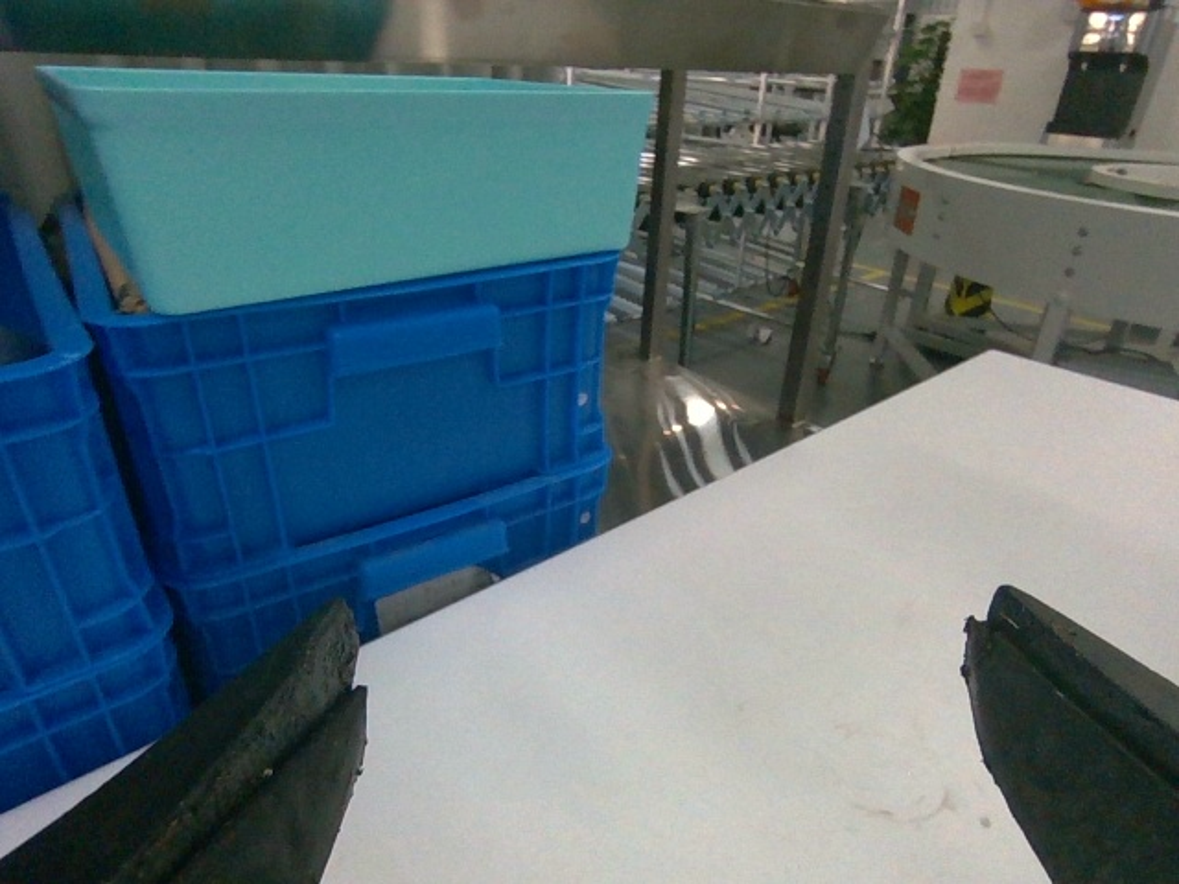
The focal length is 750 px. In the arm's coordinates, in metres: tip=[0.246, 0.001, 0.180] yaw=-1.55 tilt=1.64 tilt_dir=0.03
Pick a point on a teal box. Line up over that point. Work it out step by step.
Teal box: pixel (240, 188)
Where the gripper would land: below the picture
Offset right in the picture ≈ -0.183 m
Offset up in the picture ≈ 0.293 m
Picture right, in the arm's axes = (cos(yaw), sin(yaw)) = (cos(-1.55), sin(-1.55)) = (0.021, -1.000)
Picture up, in the arm's axes = (-sin(yaw), cos(yaw)) = (1.000, 0.021)
Move = offset right × picture right + offset up × picture up = -0.183 × (0.021, -1.000) + 0.293 × (1.000, 0.021) = (0.289, 0.189) m
Target = tip + move = (0.246, 0.001) + (0.289, 0.189) = (0.535, 0.190) m
Distance to move = √(0.289² + 0.189²) = 0.345 m
Lined up already (within 0.02 m)? 0.345 ≥ 0.02, so no
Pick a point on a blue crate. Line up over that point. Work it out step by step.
Blue crate: pixel (80, 588)
Where the gripper would land: below the picture
Offset right in the picture ≈ -0.258 m
Offset up in the picture ≈ 0.210 m
Picture right, in the arm's axes = (cos(yaw), sin(yaw)) = (cos(-1.55), sin(-1.55)) = (0.021, -1.000)
Picture up, in the arm's axes = (-sin(yaw), cos(yaw)) = (1.000, 0.021)
Move = offset right × picture right + offset up × picture up = -0.258 × (0.021, -1.000) + 0.210 × (1.000, 0.021) = (0.205, 0.262) m
Target = tip + move = (0.246, 0.001) + (0.205, 0.262) = (0.451, 0.263) m
Distance to move = √(0.205² + 0.262²) = 0.333 m
Lined up already (within 0.02 m)? 0.333 ≥ 0.02, so no
